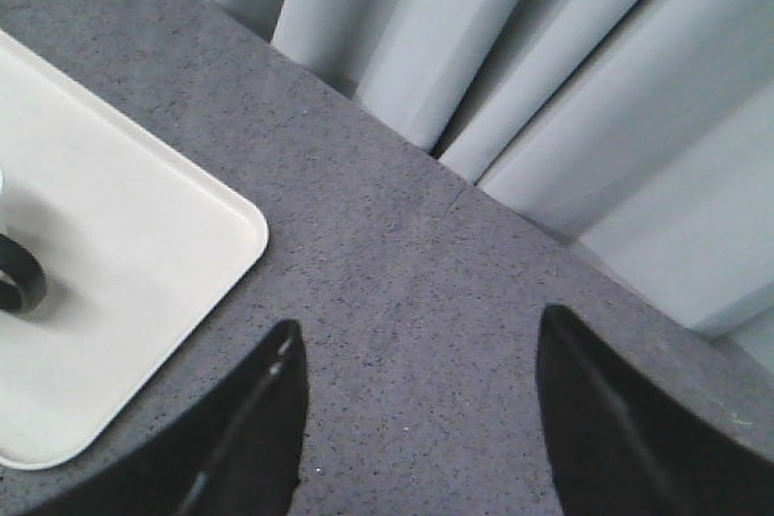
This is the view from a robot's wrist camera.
(1) Sideways distance, fingertips to the mug at x=21, y=273 in centimetres? No need to be exact.
Solution: left 22 cm
